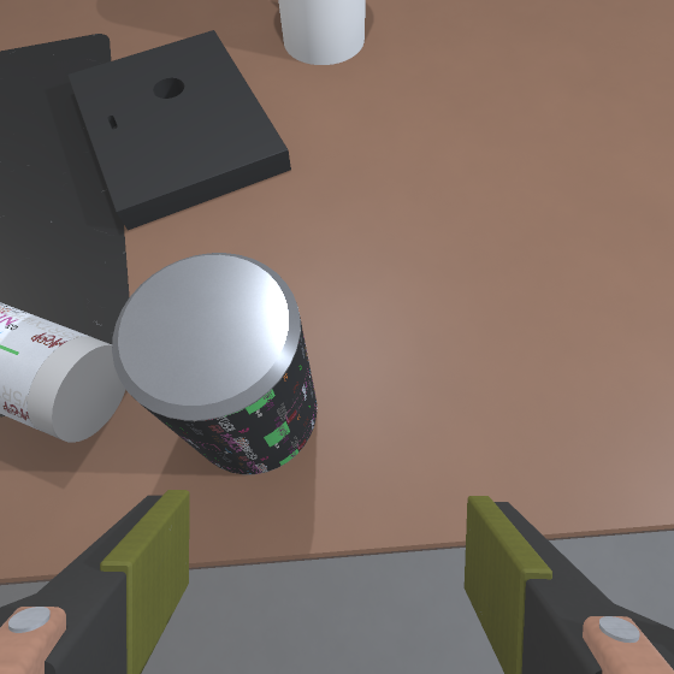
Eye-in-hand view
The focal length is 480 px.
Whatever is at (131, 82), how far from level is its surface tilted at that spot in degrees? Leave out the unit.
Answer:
0
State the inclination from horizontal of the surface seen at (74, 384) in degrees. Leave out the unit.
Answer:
90
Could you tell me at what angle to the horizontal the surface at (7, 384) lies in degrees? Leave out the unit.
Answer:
32
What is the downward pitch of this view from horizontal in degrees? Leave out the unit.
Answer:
63
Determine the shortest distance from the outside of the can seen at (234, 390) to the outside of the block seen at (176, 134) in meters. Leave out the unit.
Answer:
0.13
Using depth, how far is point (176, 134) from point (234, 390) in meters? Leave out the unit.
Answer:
0.27
